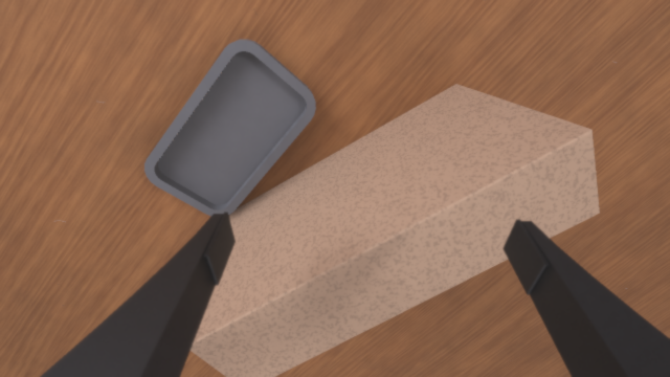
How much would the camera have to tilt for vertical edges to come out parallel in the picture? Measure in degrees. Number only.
61
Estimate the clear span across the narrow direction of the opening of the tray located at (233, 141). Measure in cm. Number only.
5.7
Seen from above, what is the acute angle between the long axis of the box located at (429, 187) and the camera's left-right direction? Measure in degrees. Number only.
28
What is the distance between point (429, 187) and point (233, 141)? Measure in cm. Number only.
14.4
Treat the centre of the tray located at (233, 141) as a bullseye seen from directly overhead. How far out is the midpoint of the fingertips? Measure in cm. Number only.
6.5
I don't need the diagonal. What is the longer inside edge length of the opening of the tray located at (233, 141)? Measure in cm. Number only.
11.1
